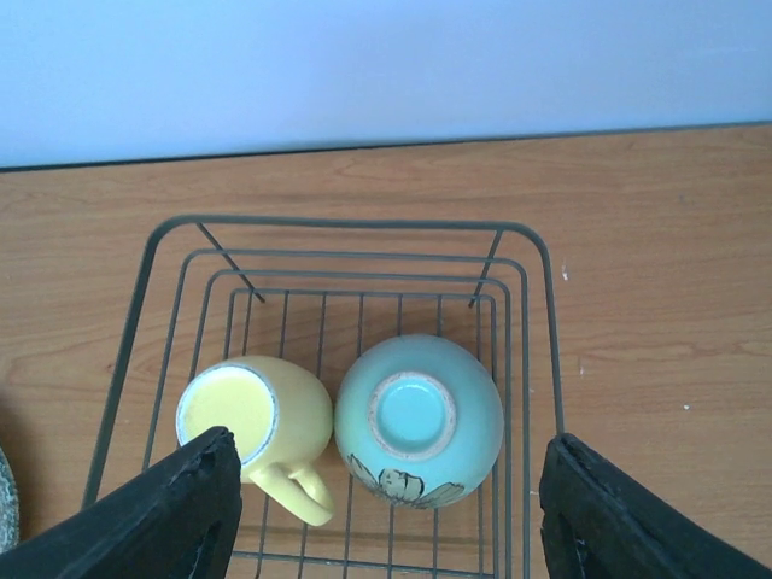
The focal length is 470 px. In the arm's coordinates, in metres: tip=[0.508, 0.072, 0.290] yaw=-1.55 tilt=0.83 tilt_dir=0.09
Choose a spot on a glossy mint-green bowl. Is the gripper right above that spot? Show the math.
Glossy mint-green bowl: at (419, 416)
Going straight down, the gripper lands at: (417, 454)
Offset right in the image ~ 0.000 m
Offset up in the image ~ 0.022 m
Image right, in the arm's axes = (cos(yaw), sin(yaw)) = (cos(-1.55), sin(-1.55)) = (0.021, -1.000)
Image up, in the arm's axes = (-sin(yaw), cos(yaw)) = (1.000, 0.021)
Move = offset right * image right + offset up * image up = 0.000 * (0.021, -1.000) + 0.022 * (1.000, 0.021) = (0.022, 0.000) m
Target = tip + move = (0.508, 0.072) + (0.022, 0.000) = (0.530, 0.072) m
Length of the move = sqrt(0.022**2 + 0.000**2) = 0.022 m
Lined up (within 0.02 m)? 0.022 >= 0.02, so no
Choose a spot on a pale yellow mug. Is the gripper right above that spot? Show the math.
Pale yellow mug: at (274, 407)
Going straight down, the gripper lands at: (417, 454)
Offset right in the image ~ -0.077 m
Offset up in the image ~ 0.025 m
Image right, in the arm's axes = (cos(yaw), sin(yaw)) = (cos(-1.55), sin(-1.55)) = (0.021, -1.000)
Image up, in the arm's axes = (-sin(yaw), cos(yaw)) = (1.000, 0.021)
Move = offset right * image right + offset up * image up = -0.077 * (0.021, -1.000) + 0.025 * (1.000, 0.021) = (0.023, 0.078) m
Target = tip + move = (0.508, 0.072) + (0.023, 0.078) = (0.531, 0.150) m
Length of the move = sqrt(0.023**2 + 0.078**2) = 0.081 m
Lined up (within 0.02 m)? 0.081 >= 0.02, so no
